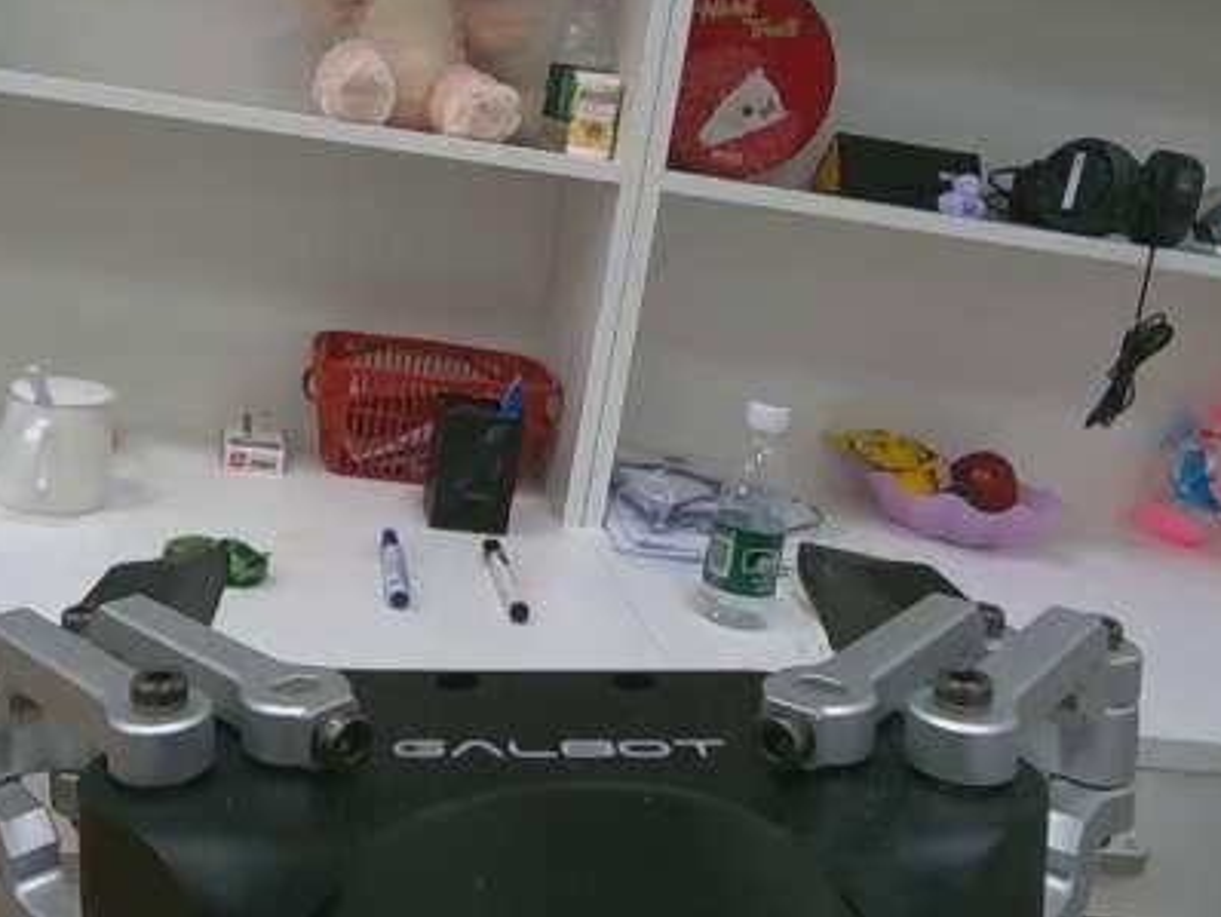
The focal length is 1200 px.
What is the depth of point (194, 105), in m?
1.039
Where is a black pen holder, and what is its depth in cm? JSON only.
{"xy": [473, 461], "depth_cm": 107.1}
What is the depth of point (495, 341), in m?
1.357
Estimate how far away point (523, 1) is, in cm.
129.5
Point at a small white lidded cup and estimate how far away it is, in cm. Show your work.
Pixel: (59, 443)
Edge pixels: (45, 514), (68, 375)
Span in the image = √((68 - 45)² + (514 - 375)²) = 141 px
Actual span ≈ 11.7 cm
Distance from the camera = focal length · actual span / span in the image = 1200 · 11.7 / 141 = 99.6 cm
